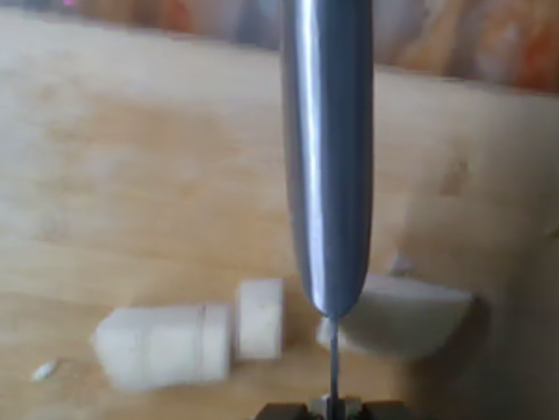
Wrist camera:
Query: A person facing the same way as the camera: which side of the small slice seen at x=162, y=346 is the white radish seen at x=402, y=322 on for them, right or left?
1: right 2: left
Result: 1
Query: If the white radish seen at x=402, y=322 is struck on the side facing away from the small slice seen at x=162, y=346, which way does it get knocked from the camera's view, left or right?
1: left 2: right
Result: 1
